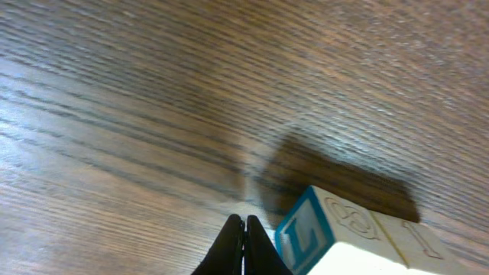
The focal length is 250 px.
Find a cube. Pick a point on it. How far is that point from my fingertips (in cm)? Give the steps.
Where the fingertips would meet: pixel (241, 227), depth ≈ 9.5 cm
Cube: pixel (331, 241), depth ≈ 7.8 cm
Forward = object depth - fingertip depth = 7.8 - 9.5 = -1.7 cm
Right of the fingertips ≈ 2.8 cm
Down from the fingertips ≈ -0.2 cm
Total distance = sqrt(forward^2 + right^2 + down^2) = sqrt((-1.7)^2 + 2.8^2 + (-0.2)^2) = 3.3 cm
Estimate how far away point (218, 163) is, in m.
0.096
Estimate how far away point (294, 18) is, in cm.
7.6
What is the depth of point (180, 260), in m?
0.118
